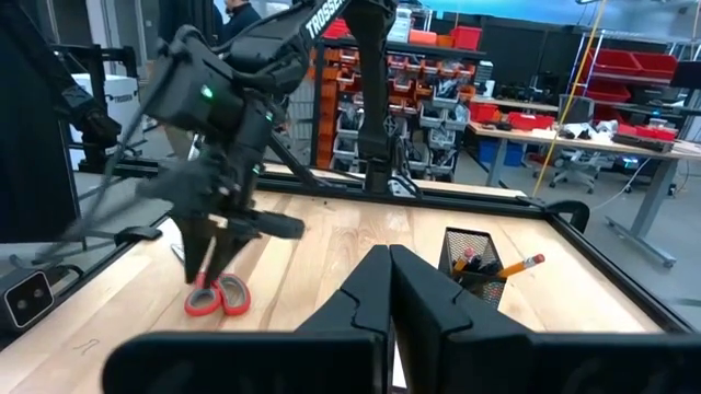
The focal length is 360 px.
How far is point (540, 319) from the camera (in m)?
0.442
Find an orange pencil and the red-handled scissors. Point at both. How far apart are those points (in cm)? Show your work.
Orange pencil: at (531, 262), depth ≈ 29.7 cm
Red-handled scissors: at (227, 294), depth ≈ 42.6 cm
Difference in the image plane ≈ 30.8 cm
Depth difference = 42.6 − 29.7 = 12.9 cm
Total distance = √(difference in the image plane² + depth difference²) = √(30.8² + 12.9²) = 33.4 cm
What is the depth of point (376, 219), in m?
0.667
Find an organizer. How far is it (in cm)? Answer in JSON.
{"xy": [485, 286], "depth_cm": 34.2}
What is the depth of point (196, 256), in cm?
37.5
